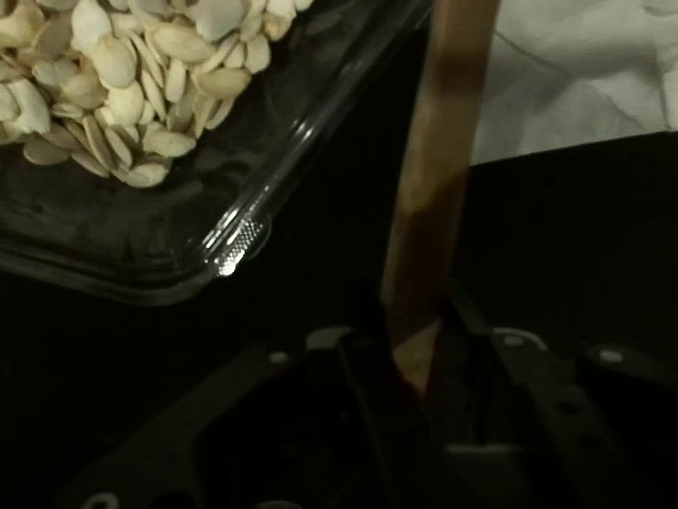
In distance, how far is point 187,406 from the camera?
0.336 feet

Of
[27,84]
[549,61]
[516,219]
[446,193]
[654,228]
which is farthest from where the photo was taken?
[654,228]

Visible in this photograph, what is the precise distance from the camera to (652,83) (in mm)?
310

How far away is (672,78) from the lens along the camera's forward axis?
12.41 inches

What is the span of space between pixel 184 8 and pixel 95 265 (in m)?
0.092

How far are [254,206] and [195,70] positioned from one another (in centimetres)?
5.3

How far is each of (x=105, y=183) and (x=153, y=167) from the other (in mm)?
21

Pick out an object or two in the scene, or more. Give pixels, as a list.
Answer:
- clear rectangular plastic bowl (142,243)

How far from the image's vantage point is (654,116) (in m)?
0.320

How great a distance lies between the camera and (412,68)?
25.8 centimetres

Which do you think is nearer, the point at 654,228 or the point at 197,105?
the point at 197,105

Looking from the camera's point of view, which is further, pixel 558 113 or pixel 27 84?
pixel 558 113

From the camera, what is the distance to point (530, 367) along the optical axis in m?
0.120

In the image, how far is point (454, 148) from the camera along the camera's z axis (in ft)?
0.479

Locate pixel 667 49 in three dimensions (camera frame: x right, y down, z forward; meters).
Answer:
(0.164, -0.103, 0.306)

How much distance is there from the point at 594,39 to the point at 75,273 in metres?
0.251

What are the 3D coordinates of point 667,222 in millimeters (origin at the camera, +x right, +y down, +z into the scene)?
(206, -20, 383)

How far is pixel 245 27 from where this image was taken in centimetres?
19.8
